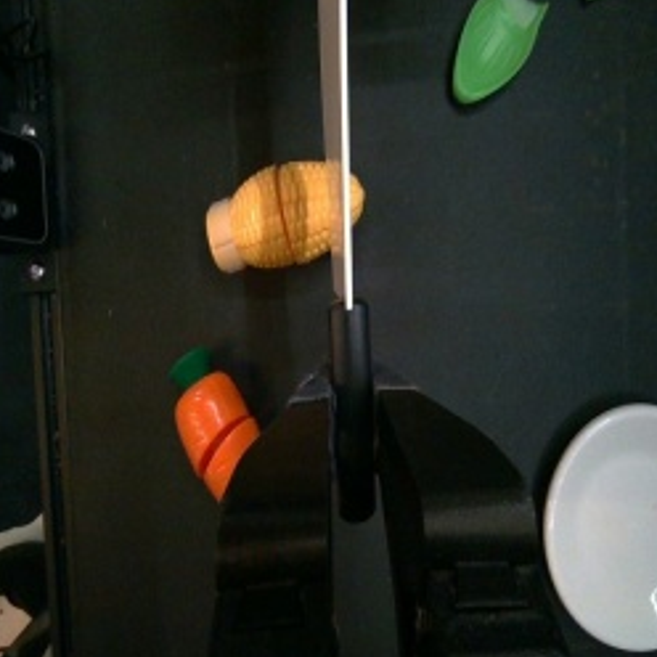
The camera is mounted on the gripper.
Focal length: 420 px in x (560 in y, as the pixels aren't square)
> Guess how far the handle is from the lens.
The estimated depth of the handle from the camera is 11.1 centimetres.
